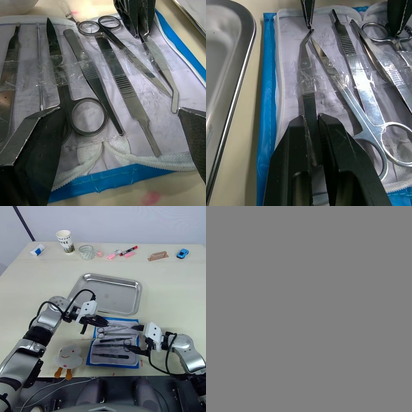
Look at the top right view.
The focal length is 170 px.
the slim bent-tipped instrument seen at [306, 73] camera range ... 5.1 in.
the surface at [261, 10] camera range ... 6.9 in.
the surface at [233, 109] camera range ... 4.0 in.
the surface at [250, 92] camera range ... 5.0 in.
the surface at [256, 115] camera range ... 4.7 in.
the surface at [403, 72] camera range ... 5.2 in.
